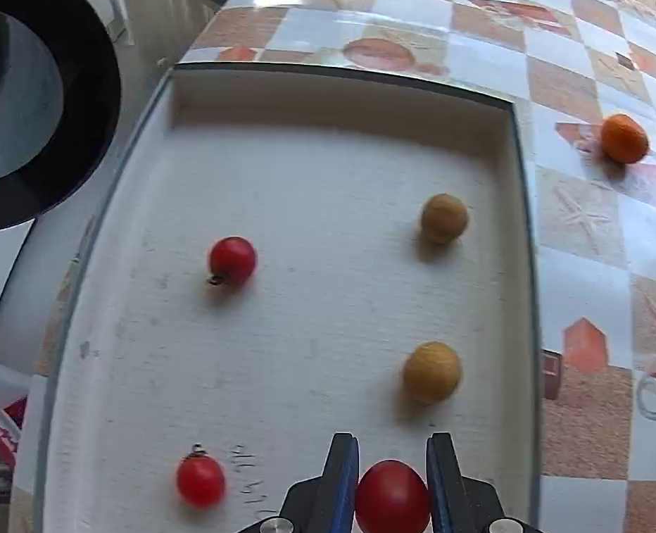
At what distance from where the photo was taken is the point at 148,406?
0.604 ft

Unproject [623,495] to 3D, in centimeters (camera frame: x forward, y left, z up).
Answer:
(16.7, -15.5, -11.8)

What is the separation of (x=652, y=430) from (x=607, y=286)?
0.297 feet

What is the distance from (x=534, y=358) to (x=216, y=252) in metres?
0.15

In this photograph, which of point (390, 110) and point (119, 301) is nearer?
point (119, 301)

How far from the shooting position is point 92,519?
160 mm

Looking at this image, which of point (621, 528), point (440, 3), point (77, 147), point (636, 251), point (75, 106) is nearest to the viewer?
point (621, 528)

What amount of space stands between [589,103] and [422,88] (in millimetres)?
163

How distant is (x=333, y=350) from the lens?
7.72 inches

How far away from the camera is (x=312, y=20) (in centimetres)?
31.6

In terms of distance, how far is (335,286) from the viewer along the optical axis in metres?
0.21

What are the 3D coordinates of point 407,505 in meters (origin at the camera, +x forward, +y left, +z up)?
(0.099, -0.020, -0.061)

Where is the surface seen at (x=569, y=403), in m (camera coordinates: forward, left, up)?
(0.190, -0.123, -0.068)

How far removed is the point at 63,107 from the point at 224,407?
52.1 cm

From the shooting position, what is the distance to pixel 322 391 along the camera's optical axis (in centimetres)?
18.8

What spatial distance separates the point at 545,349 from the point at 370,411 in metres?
0.10

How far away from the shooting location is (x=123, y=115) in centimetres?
103.7

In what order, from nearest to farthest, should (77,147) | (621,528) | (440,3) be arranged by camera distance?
1. (621,528)
2. (440,3)
3. (77,147)

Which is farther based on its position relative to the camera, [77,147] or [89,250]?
[77,147]

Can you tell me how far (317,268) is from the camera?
214 millimetres

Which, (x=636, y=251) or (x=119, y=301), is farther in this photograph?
(x=636, y=251)

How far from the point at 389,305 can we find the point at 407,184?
0.07 meters

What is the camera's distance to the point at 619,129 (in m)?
0.24
